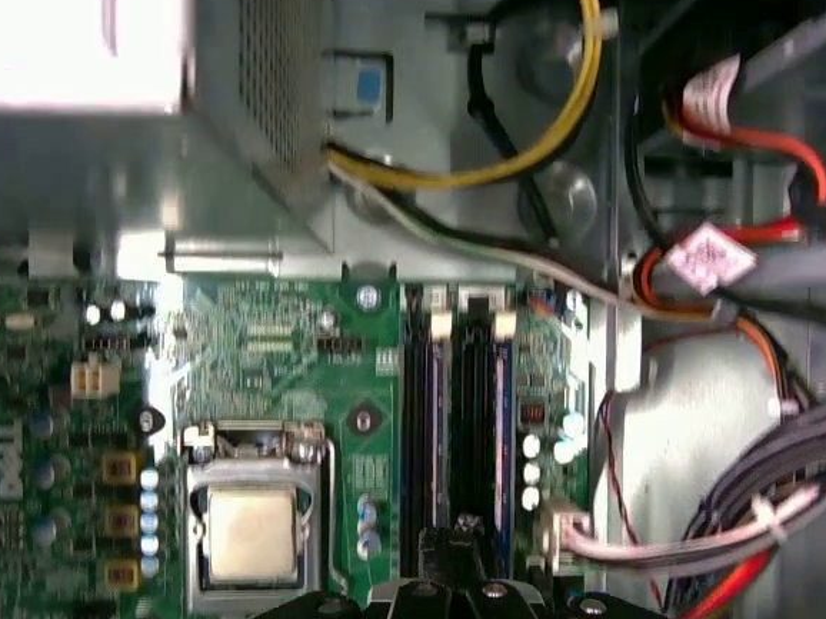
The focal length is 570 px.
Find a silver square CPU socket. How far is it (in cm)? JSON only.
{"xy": [252, 549], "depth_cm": 19.3}
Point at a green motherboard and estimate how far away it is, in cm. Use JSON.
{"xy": [189, 449], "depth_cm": 19.4}
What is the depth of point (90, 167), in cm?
8.1
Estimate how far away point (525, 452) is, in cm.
19.2
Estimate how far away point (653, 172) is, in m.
0.208
